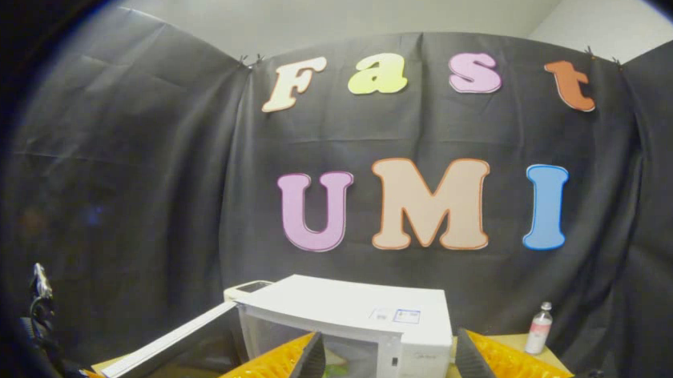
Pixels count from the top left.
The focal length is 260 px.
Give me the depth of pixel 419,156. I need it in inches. About 31.9in.
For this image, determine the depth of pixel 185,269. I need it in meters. Its depth is about 0.918m.
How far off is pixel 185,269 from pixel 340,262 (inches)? Straight line: 26.7in.
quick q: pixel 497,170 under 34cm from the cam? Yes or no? No
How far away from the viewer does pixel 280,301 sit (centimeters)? Looks like 46.9cm.
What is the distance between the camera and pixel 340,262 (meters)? The camera is 0.858m from pixel 340,262.
